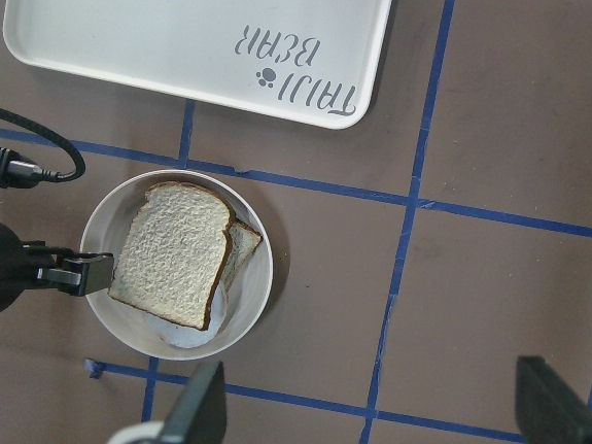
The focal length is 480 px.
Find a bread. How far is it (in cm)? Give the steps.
Pixel: (175, 253)
Endpoints: (156, 314), (196, 186)
Size in the image = √((196 − 156)² + (314 − 186)²) = 134 px
Actual size ≈ 13.2 cm
Distance = focal length × actual size / size in the image = 480 × 13.2 / 134 = 47.3 cm
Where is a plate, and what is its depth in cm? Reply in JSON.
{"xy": [108, 225], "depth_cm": 49.8}
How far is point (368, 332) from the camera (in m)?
0.517
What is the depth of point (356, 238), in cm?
50.6
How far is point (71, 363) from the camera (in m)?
0.527
